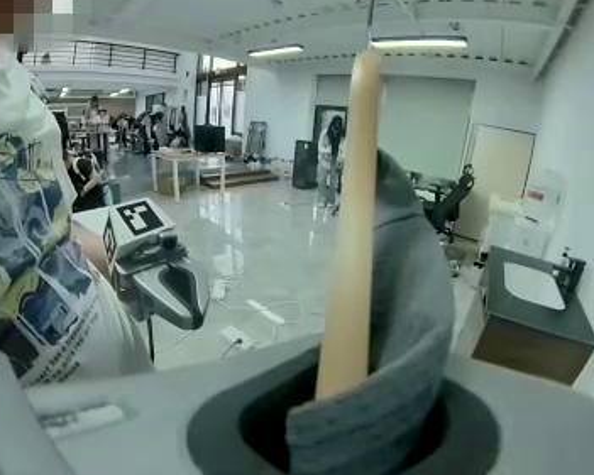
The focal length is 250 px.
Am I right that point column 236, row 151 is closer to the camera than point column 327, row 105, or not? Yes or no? no
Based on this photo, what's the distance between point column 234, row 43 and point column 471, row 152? Straight line: 4.70 metres.
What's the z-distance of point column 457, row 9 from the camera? The depth is 1.66 metres.
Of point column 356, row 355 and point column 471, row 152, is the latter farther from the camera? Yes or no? yes
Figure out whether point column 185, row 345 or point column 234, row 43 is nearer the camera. Point column 185, row 345 is in front.
